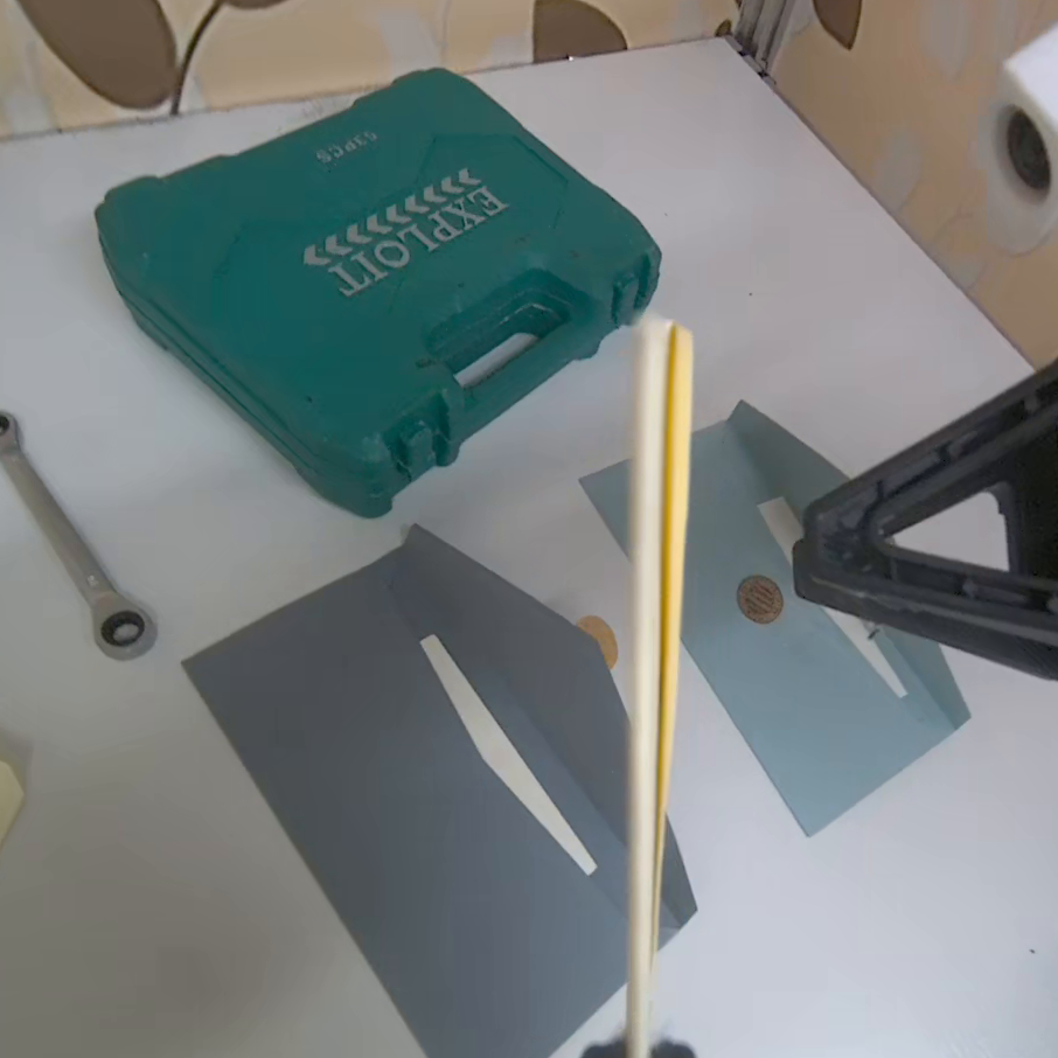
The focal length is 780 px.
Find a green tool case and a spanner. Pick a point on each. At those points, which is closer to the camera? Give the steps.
Green tool case: pixel (341, 263), depth ≈ 39.3 cm
Spanner: pixel (123, 624), depth ≈ 34.2 cm
Depths: 34.2 < 39.3
Answer: spanner
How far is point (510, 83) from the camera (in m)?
0.588
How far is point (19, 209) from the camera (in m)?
0.426
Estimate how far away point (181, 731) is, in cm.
32.9
